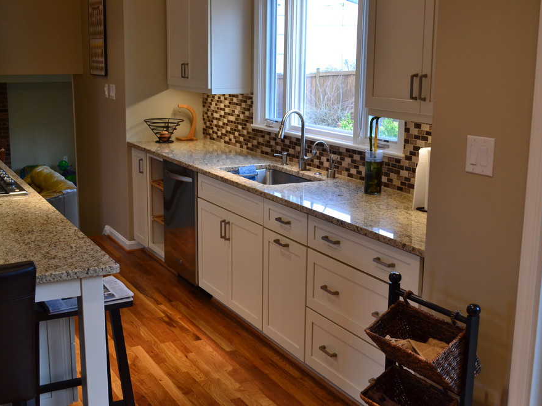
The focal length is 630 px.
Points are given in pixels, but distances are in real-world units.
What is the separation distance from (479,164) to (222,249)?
6.86ft

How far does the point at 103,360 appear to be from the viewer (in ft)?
6.73

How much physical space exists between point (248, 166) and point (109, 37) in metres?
2.11

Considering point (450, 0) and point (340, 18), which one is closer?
point (450, 0)

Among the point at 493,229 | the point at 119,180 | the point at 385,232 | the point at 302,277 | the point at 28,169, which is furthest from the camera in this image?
the point at 28,169

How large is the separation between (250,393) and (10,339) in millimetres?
1409

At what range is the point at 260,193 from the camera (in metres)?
3.21

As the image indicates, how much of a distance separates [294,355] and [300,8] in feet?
6.97

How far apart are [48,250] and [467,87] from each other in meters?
1.48

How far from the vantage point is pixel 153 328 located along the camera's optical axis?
3.66 metres

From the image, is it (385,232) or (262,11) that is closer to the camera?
(385,232)

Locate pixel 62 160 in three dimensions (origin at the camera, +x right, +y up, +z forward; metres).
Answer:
(-2.75, 0.56, 8.41)

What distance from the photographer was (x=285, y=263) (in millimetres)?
3099

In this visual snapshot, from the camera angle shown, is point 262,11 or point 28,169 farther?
point 28,169

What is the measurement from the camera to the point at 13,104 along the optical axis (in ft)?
26.5

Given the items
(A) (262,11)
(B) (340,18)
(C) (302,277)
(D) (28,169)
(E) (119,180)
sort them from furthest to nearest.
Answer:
(D) (28,169), (E) (119,180), (A) (262,11), (B) (340,18), (C) (302,277)

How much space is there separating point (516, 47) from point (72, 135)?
25.1 ft

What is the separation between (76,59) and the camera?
5.94m

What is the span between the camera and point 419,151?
292 centimetres

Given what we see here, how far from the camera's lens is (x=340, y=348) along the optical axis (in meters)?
2.76

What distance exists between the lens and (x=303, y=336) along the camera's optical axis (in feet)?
9.89

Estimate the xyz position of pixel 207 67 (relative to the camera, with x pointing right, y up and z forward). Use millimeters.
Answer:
(-439, 936, 4369)

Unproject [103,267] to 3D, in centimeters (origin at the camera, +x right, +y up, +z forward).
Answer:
(-52, -20, 199)
